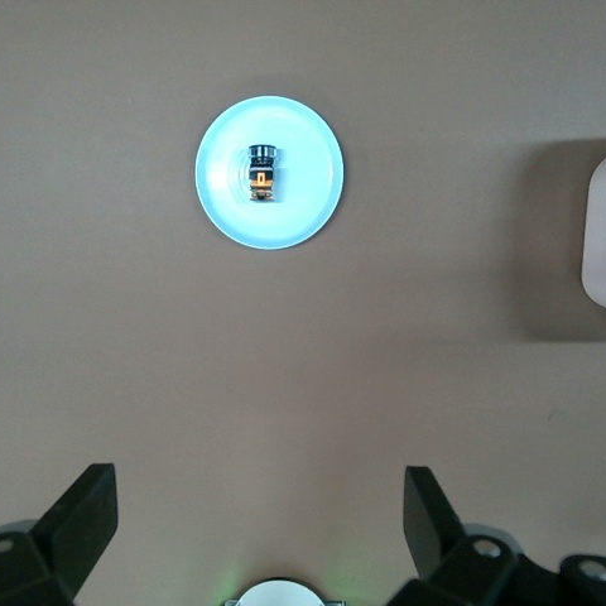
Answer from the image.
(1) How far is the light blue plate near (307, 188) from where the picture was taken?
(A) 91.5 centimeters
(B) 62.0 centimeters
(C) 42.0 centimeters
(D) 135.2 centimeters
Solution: B
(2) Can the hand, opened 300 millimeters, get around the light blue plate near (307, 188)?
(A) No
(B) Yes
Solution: B
